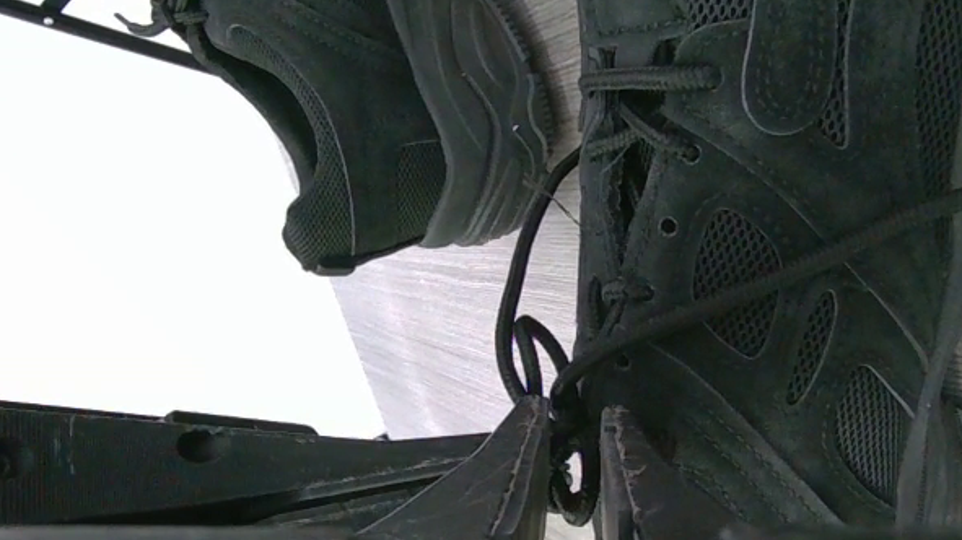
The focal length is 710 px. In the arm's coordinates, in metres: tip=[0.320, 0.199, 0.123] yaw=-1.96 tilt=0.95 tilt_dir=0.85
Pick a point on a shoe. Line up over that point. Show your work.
Shoe: pixel (350, 28)
Going straight down, the gripper lands at: (620, 386)
Gap right in the image ≈ -0.177 m
Gap up in the image ≈ 0.043 m
Image right, in the arm's axes = (cos(yaw), sin(yaw)) = (cos(-1.96), sin(-1.96)) = (-0.379, -0.925)
Image up, in the arm's axes = (-sin(yaw), cos(yaw)) = (0.925, -0.379)
Move = gap right · image right + gap up · image up = -0.177 · (-0.379, -0.925) + 0.043 · (0.925, -0.379) = (0.107, 0.147) m
Target = tip + move = (0.320, 0.199) + (0.107, 0.147) = (0.427, 0.346) m
Distance to move = √(0.107² + 0.147²) = 0.182 m
Lined up before the move (within 0.02 m)? 0.182 ≥ 0.02, so no
